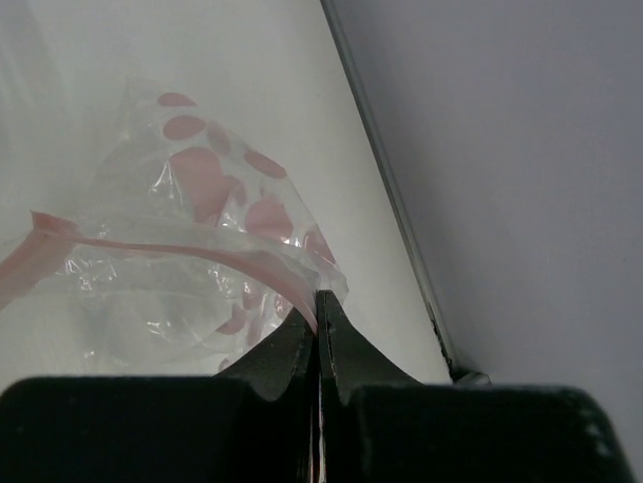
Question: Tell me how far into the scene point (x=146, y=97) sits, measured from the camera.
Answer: 39.6cm

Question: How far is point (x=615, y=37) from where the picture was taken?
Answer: 28.2cm

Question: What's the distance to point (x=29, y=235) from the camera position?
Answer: 33.7cm

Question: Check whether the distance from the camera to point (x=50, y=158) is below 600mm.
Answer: yes

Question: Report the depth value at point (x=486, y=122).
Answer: 39.1cm

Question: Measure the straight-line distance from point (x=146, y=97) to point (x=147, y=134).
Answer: 3.8cm

